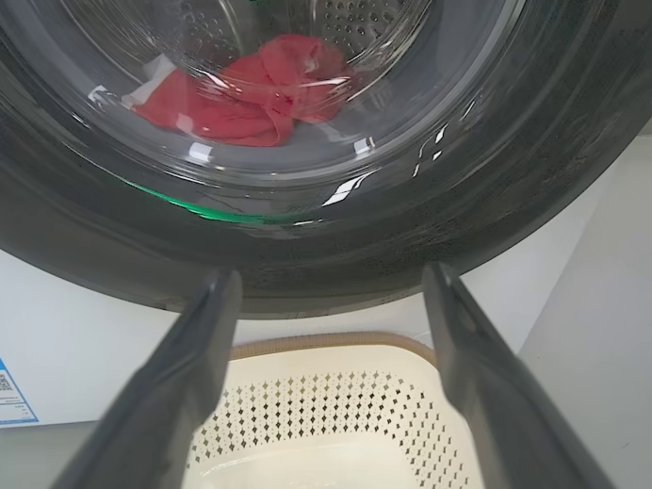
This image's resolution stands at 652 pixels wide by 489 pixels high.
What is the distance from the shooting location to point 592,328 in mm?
641

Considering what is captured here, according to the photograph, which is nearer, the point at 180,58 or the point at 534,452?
the point at 534,452

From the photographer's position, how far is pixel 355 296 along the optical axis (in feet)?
1.127

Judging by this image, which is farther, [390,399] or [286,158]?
[390,399]

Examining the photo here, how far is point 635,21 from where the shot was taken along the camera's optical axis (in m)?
0.238

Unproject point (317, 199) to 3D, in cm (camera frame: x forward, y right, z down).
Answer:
(31.4, -0.5, -3.0)

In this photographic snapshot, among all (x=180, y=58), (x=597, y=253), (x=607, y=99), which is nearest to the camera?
(x=607, y=99)

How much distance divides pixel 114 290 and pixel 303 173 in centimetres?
15.0

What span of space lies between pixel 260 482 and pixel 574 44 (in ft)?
1.460

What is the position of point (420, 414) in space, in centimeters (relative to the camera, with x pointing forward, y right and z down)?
(44.1, 9.1, 16.2)

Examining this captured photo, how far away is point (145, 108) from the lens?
0.309 meters

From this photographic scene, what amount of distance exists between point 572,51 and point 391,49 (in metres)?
0.124

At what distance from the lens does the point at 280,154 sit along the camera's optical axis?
32.8cm

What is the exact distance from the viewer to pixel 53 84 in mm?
273

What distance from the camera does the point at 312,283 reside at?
33.2 cm

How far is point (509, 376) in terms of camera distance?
2.77 inches

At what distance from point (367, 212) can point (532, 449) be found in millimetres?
259

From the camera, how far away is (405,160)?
1.015 ft

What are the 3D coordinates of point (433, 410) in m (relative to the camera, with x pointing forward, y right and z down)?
(0.420, 0.099, 0.151)

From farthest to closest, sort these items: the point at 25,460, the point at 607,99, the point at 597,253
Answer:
the point at 597,253, the point at 25,460, the point at 607,99

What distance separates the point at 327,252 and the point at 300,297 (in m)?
0.041

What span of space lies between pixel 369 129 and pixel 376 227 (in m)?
0.073

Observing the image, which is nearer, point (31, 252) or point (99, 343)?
point (31, 252)
